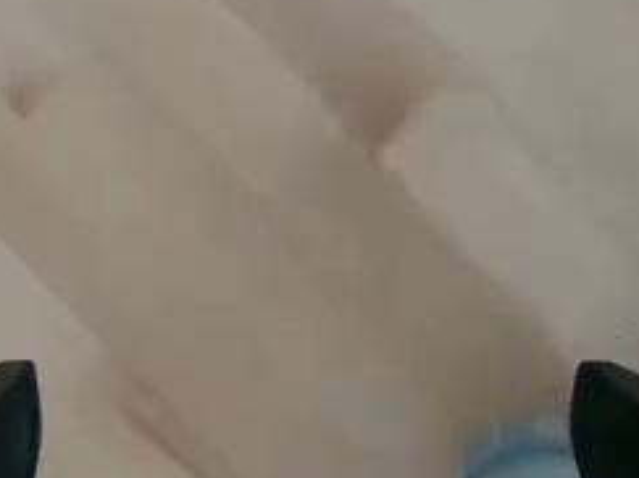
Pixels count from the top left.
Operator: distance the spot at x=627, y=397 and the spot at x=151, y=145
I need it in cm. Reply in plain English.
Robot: The estimated distance from the spot at x=151, y=145 to the spot at x=627, y=397 is 28.0 centimetres.
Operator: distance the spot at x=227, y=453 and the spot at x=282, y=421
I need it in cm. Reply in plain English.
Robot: The estimated distance from the spot at x=282, y=421 to the spot at x=227, y=453 is 2.9 centimetres.
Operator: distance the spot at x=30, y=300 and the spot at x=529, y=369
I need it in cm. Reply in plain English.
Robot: The estimated distance from the spot at x=529, y=369 to the spot at x=30, y=300 is 21.5 centimetres.
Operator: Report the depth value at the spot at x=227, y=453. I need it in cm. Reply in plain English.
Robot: The camera sees the spot at x=227, y=453 at a depth of 37.3 centimetres.
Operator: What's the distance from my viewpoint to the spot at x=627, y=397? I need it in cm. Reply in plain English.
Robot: The spot at x=627, y=397 appears at a camera distance of 9.9 centimetres.
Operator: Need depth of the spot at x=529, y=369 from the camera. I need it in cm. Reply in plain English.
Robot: Measured from the camera, the spot at x=529, y=369 is 35.7 centimetres away.
